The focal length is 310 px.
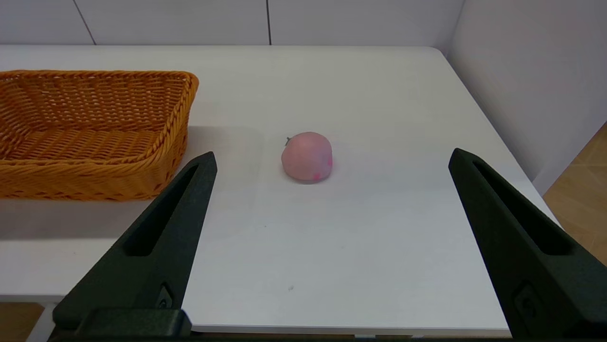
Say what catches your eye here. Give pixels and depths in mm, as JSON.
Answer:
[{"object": "orange-brown wicker basket", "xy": [89, 130], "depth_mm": 446}]

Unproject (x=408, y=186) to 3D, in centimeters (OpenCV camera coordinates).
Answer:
(12.3, 1.8, 36.2)

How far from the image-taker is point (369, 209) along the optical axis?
0.339 m

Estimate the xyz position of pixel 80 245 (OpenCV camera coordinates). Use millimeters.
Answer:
(-230, 76, 313)

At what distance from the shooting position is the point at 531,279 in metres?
0.075

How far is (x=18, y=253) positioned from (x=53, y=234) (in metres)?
0.031

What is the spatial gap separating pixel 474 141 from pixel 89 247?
1.583 ft

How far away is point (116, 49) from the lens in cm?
67.4

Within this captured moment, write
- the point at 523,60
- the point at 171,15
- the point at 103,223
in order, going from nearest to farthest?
1. the point at 103,223
2. the point at 523,60
3. the point at 171,15

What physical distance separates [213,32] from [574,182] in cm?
155.2

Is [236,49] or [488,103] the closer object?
[488,103]

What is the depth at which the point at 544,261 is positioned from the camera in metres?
0.073

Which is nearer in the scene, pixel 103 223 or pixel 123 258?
pixel 123 258

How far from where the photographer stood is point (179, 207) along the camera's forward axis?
0.090 metres

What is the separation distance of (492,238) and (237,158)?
346mm

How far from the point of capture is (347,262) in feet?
0.961

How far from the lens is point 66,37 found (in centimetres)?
67.9

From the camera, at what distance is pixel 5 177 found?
0.308 meters
